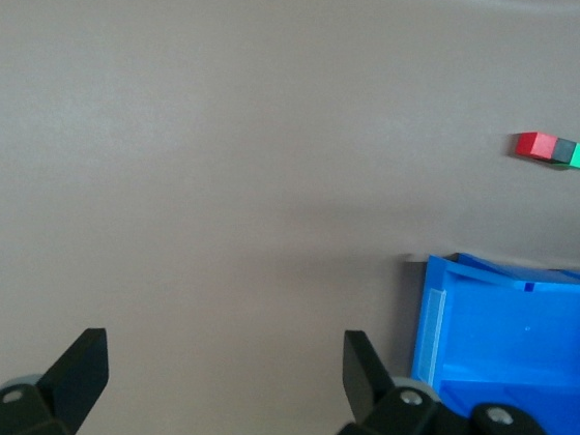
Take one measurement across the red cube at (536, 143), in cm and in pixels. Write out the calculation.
True size ≈ 3.7 cm
Opposite edges: (533, 157), (539, 133)
Size in the image = sqrt((539 - 533)^2 + (157 - 133)^2) = 25 px
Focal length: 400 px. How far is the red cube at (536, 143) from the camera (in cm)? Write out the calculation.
Distance from the camera = focal length * true size / size in the image = 400 * 3.7 / 25 = 59.2 cm
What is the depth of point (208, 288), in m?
0.642
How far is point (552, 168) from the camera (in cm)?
64.6
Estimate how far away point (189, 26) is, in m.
0.598
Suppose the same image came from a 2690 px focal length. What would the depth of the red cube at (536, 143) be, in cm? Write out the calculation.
Distance from the camera = focal length * true size / size in the image = 2690 * 3.7 / 25 = 398.1 cm
